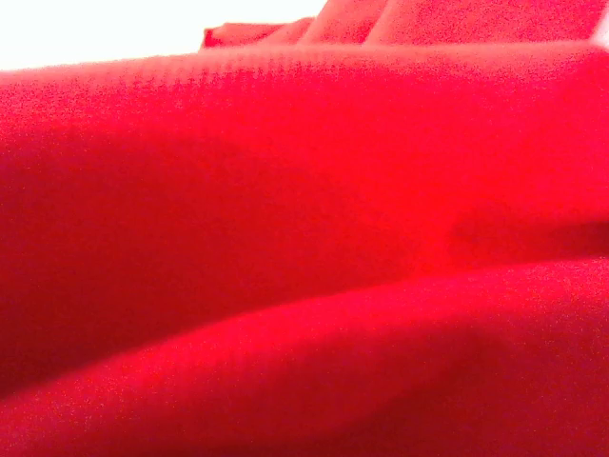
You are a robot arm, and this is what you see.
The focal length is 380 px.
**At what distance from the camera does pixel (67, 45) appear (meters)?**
0.29 meters.

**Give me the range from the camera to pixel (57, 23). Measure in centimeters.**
29 centimeters.

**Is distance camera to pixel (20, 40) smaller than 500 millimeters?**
Yep.

